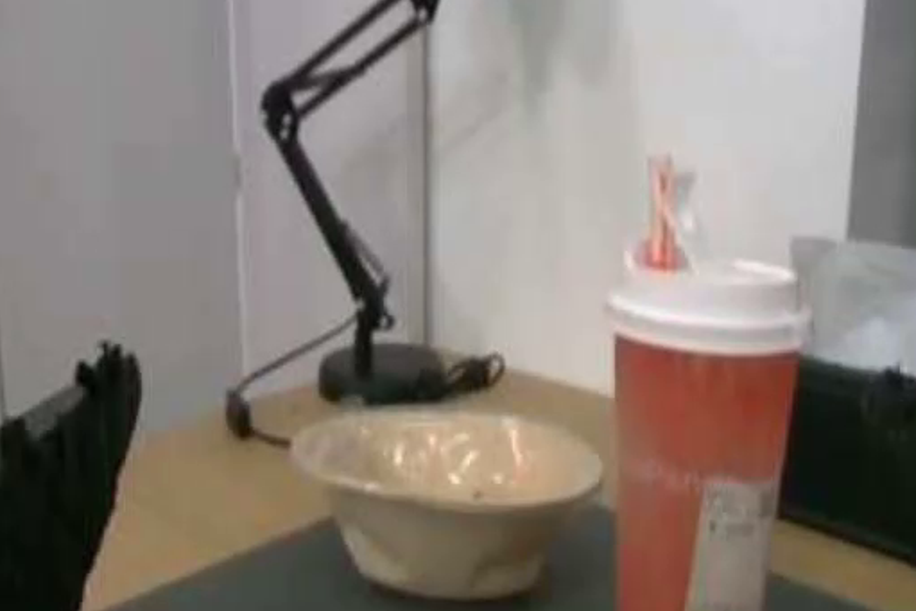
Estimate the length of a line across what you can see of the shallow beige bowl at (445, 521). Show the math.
Real size ≈ 13.3 cm
Edges: (443, 597), (448, 411)
Apparent size = sqrt((448 - 443)^2 + (597 - 411)^2) = 186 px
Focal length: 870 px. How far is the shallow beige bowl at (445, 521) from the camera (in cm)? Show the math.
Depth = focal length * real size / apparent size = 870 * 13.3 / 186 = 62.2 cm
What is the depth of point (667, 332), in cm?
36.0
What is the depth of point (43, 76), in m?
1.139
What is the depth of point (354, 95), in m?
1.196
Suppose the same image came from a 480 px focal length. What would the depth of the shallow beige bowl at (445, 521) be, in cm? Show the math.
Depth = focal length * real size / apparent size = 480 * 13.3 / 186 = 34.3 cm
